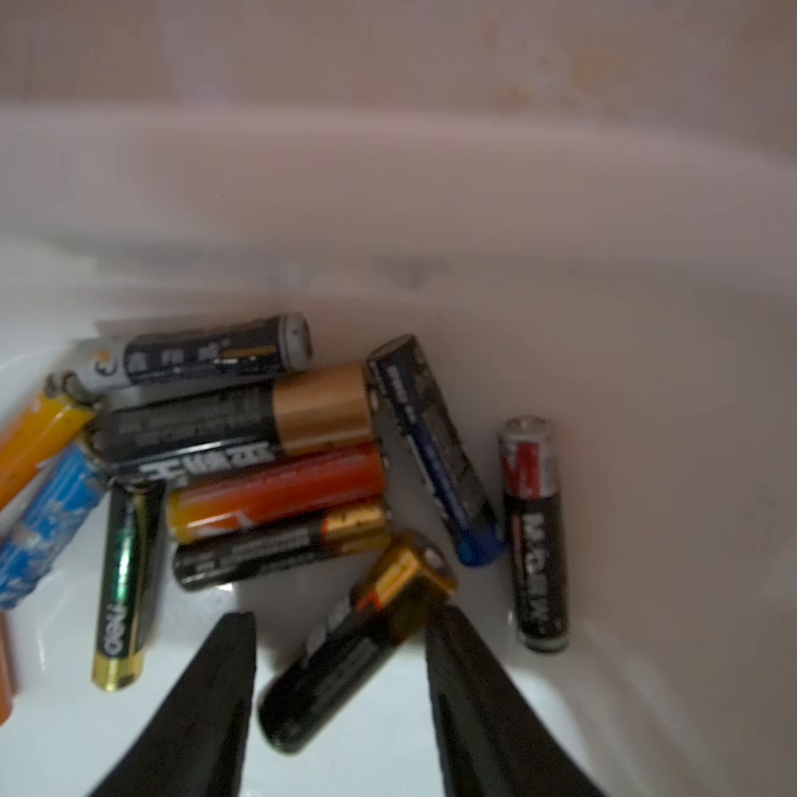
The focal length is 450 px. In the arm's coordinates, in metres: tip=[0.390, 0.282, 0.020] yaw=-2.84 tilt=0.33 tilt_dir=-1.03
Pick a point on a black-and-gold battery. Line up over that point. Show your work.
Black-and-gold battery: at (390, 604)
Going straight down, the gripper lands at: (337, 648)
Gap right in the image ≈ 0.011 m
Gap up in the image ≈ 0.013 m
Image right, in the arm's axes = (cos(yaw), sin(yaw)) = (cos(-2.84), sin(-2.84)) = (-0.955, -0.297)
Image up, in the arm's axes = (-sin(yaw), cos(yaw)) = (0.297, -0.955)
Move = gap right × image right + gap up × image up = 0.011 × (-0.955, -0.297) + 0.013 × (0.297, -0.955) = (-0.007, -0.016) m
New position = tip + move = (0.390, 0.282) + (-0.007, -0.016) = (0.383, 0.266) m
Length of the move = √((-0.007)² + (-0.016)²) = 0.017 m
Lined up before moving (within 0.02 m)? 0.017 < 0.02, so yes
